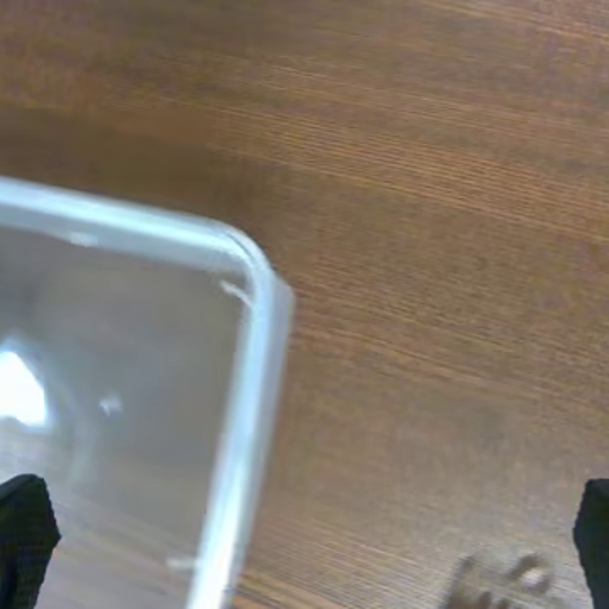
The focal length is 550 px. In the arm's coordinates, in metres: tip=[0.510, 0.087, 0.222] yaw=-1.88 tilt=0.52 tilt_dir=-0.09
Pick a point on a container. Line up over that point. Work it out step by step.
Container: at (31, 329)
Where the gripper would land: (360, 391)
Offset right in the picture ≈ -0.212 m
Offset up in the picture ≈ 0.035 m
Picture right, in the arm's axes = (cos(yaw), sin(yaw)) = (cos(-1.88), sin(-1.88)) = (-0.304, -0.953)
Picture up, in the arm's axes = (-sin(yaw), cos(yaw)) = (0.953, -0.304)
Move = offset right × picture right + offset up × picture up = -0.212 × (-0.304, -0.953) + 0.035 × (0.953, -0.304) = (0.098, 0.191) m
Target = tip + move = (0.510, 0.087) + (0.098, 0.191) = (0.608, 0.278) m
Distance to move = √(0.098² + 0.191²) = 0.215 m
Lined up already (within 0.02 m)? 0.215 ≥ 0.02, so no
